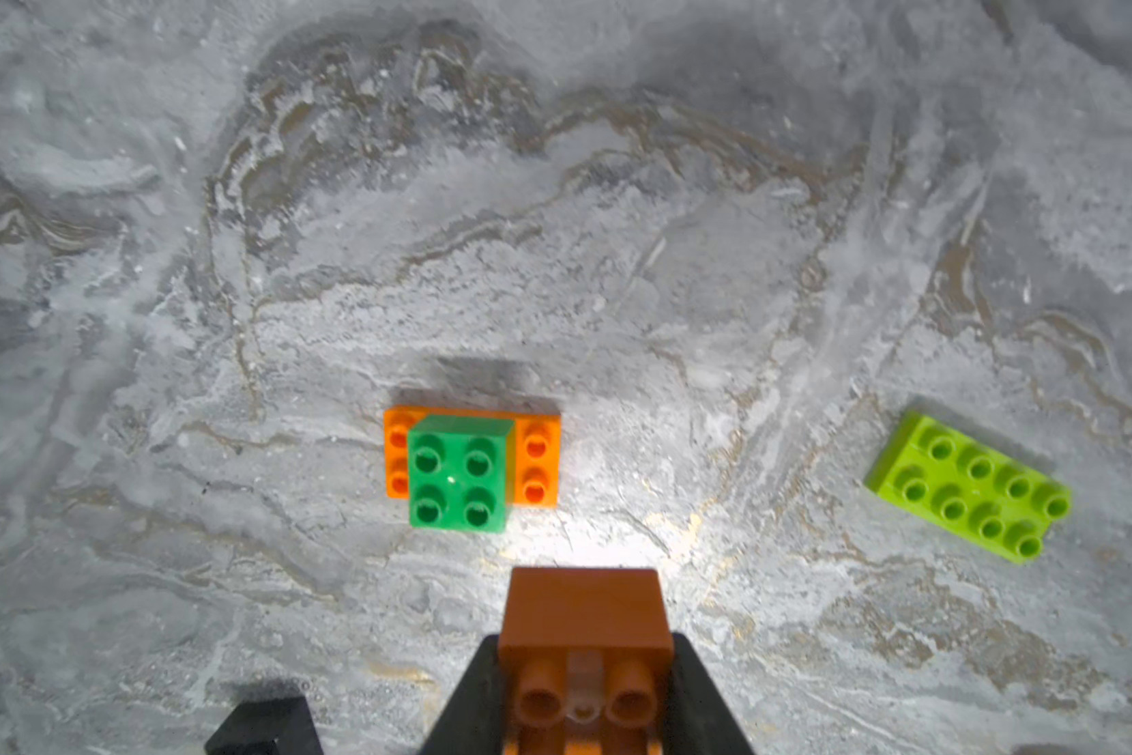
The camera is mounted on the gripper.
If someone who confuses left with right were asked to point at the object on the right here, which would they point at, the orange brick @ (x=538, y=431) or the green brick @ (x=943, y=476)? The orange brick.
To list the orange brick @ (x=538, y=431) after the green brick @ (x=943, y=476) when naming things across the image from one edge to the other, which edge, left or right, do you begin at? Right.
